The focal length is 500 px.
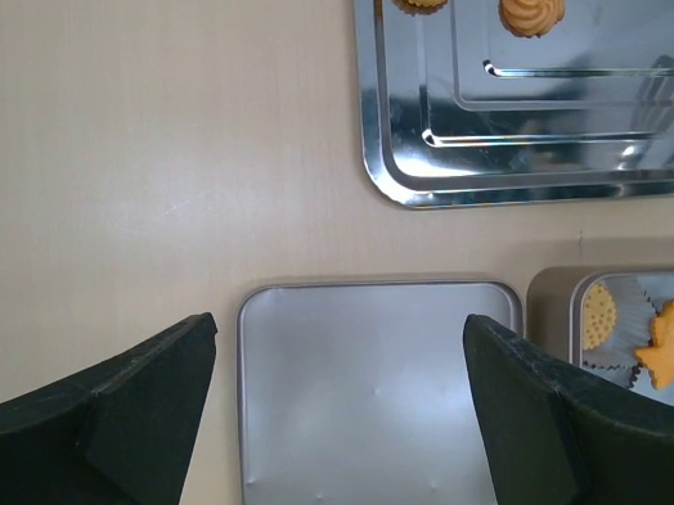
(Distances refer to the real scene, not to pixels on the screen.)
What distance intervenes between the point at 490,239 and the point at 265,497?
0.724 ft

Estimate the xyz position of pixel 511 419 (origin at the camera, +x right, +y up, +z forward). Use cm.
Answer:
(3.7, -3.5, 10.3)

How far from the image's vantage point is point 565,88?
336 mm

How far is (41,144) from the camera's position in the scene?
298 millimetres

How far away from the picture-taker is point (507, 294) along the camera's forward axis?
32.8 cm

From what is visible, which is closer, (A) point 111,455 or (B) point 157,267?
(A) point 111,455

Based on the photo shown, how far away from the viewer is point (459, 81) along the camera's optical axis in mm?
327

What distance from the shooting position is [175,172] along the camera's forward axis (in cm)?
30.7

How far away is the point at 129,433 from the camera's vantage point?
0.309ft

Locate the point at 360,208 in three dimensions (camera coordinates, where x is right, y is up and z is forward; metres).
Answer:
(0.015, 0.028, 0.320)

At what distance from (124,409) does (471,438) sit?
0.938 ft

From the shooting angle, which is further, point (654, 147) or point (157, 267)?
point (654, 147)

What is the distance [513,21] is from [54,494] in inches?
13.86

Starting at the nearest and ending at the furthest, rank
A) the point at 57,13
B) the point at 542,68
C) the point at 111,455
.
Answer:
the point at 111,455
the point at 57,13
the point at 542,68

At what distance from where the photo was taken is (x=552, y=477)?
81 millimetres

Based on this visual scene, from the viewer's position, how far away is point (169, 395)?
114 mm

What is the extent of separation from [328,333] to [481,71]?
198mm

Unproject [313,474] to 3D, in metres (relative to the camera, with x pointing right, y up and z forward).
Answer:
(-0.015, -0.142, 0.316)

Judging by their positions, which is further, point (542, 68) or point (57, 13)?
point (542, 68)

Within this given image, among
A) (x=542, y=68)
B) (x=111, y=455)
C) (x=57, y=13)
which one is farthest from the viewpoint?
(x=542, y=68)

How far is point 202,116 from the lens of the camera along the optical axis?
1.012ft

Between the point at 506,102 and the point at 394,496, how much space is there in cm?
27.1

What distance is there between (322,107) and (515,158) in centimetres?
13.1
